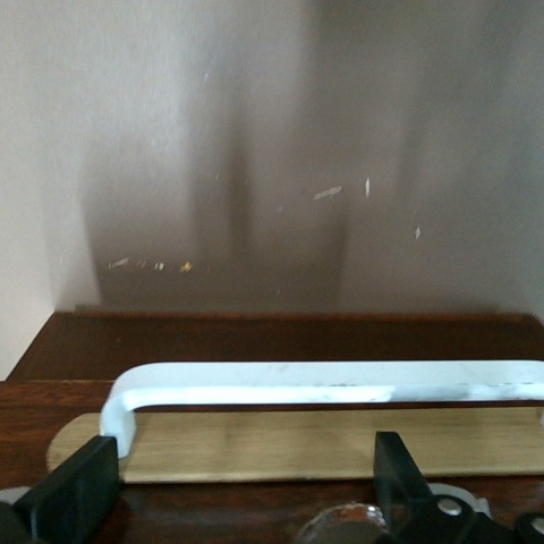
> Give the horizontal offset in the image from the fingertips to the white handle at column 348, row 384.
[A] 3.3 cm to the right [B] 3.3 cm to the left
[A]
